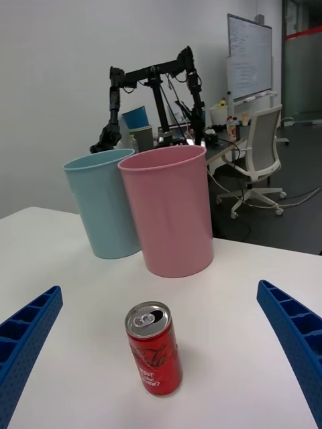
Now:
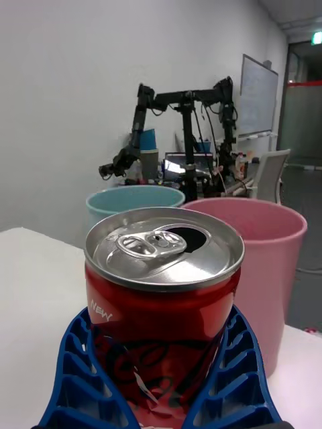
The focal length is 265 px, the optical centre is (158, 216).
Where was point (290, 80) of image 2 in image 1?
[288, 31]
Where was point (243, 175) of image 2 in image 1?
[236, 138]
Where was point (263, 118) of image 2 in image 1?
[259, 77]
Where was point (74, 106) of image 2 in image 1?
[65, 96]
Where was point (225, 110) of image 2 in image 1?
[190, 77]
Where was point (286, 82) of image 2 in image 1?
[285, 34]
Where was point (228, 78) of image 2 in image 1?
[188, 47]
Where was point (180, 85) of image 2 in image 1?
[166, 58]
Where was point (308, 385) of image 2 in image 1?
[229, 271]
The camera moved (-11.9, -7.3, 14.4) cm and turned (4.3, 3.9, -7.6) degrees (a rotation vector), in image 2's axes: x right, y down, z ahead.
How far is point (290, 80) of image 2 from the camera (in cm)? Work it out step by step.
In image 1: (288, 31)
Lens distortion: too large to triangulate
Depth ≈ 606.5 cm
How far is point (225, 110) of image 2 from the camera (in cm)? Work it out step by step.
In image 1: (190, 77)
Lens distortion: small
Without the rotation = (190, 77) rotated by (-4.3, -3.9, 7.6) degrees = (187, 106)
Disparity in x = 187 − 225 = -38 px
Pixels from centre = 187 − 158 = 29 px
Depth = (focal length × move right − pixels from centre × move ahead) ÷ disparity = (265 × (-11.9) − 29 × 14.4) ÷ (-38) = (-3153.5 − 417.6) ÷ (-38) = -3571.1 ÷ (-38) = 94.0 cm
